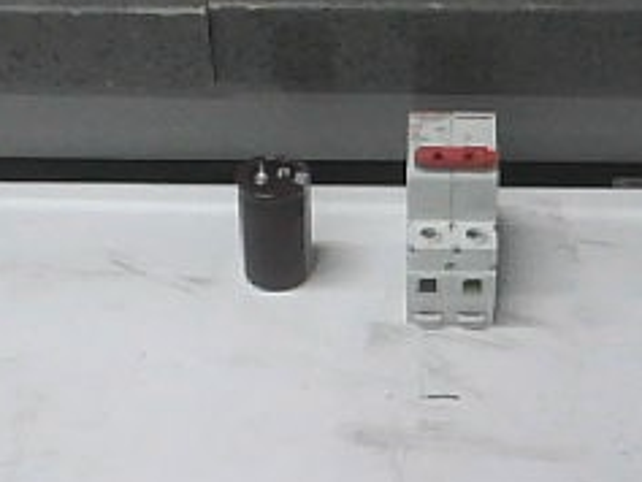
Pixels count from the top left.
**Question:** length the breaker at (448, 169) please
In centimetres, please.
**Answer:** 8.6

